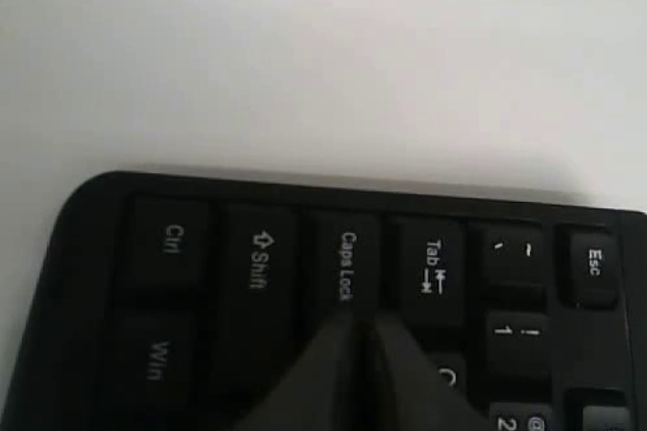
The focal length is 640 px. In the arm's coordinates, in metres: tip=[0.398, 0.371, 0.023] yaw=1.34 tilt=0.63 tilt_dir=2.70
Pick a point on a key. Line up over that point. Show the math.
Key: at (254, 349)
Spot straight below the gripper: (336, 386)
Error right in the image ≈ -0.019 m
Error up in the image ≈ 0.007 m
Image right, in the arm's axes = (cos(yaw), sin(yaw)) = (cos(1.34), sin(1.34)) = (0.229, 0.973)
Image up, in the arm's axes = (-sin(yaw), cos(yaw)) = (-0.973, 0.229)
Move = error right × image right + error up × image up = -0.019 × (0.229, 0.973) + 0.007 × (-0.973, 0.229) = (-0.011, -0.017) m
New position = tip + move = (0.398, 0.371) + (-0.011, -0.017) = (0.387, 0.354) m
Distance to move = √((-0.011)² + (-0.017)²) = 0.02025 m
Lined up already (within 0.02 m)? 0.02025 ≥ 0.02, so no
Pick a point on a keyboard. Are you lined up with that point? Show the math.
Keyboard: at (185, 291)
Spot straight below the gripper: (336, 386)
Error right in the image ≈ -0.034 m
Error up in the image ≈ 0.019 m
Image right, in the arm's axes = (cos(yaw), sin(yaw)) = (cos(1.34), sin(1.34)) = (0.229, 0.973)
Image up, in the arm's axes = (-sin(yaw), cos(yaw)) = (-0.973, 0.229)
Move = error right × image right + error up × image up = -0.034 × (0.229, 0.973) + 0.019 × (-0.973, 0.229) = (-0.026, -0.029) m
New position = tip + move = (0.398, 0.371) + (-0.026, -0.029) = (0.372, 0.342) m
Distance to move = √((-0.026)² + (-0.029)²) = 0.039 m
Lined up (within 0.02 m)? 0.039 ≥ 0.02, so no
